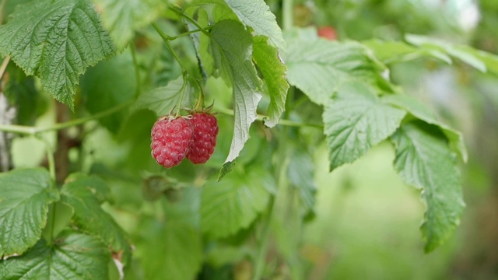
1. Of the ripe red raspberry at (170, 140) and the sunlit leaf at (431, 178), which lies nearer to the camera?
The ripe red raspberry
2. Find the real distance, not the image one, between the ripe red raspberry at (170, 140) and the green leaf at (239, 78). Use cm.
3.9 centimetres
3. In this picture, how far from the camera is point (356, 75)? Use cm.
49.0 centimetres
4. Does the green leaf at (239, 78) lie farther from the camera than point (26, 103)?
Nope
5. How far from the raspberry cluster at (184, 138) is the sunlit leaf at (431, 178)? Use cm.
15.5 centimetres
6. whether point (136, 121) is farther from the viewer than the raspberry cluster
Yep
